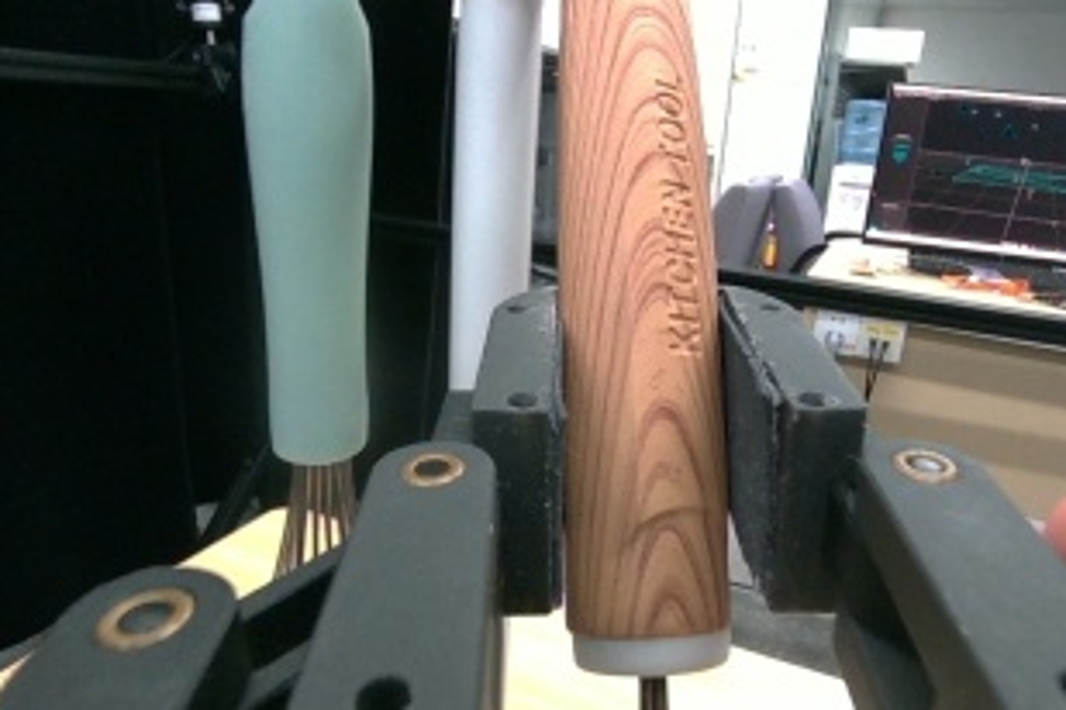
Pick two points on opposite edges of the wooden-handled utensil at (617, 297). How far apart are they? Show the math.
Physical size ≈ 2.0 cm
Endpoints: (561, 299), (716, 295)
Size in pixels = √((716 - 561)² + (299 - 295)²) = 155 px
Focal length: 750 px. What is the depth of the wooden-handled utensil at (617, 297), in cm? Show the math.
Distance = focal length × physical size / size in pixels = 750 × 2.0 / 155 = 9.7 cm
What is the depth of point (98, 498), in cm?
122.3
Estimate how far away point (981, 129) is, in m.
1.568
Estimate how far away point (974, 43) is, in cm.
448.1
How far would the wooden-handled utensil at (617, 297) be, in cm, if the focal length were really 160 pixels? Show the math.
Distance = focal length × physical size / size in pixels = 160 × 2.0 / 155 = 2.1 cm
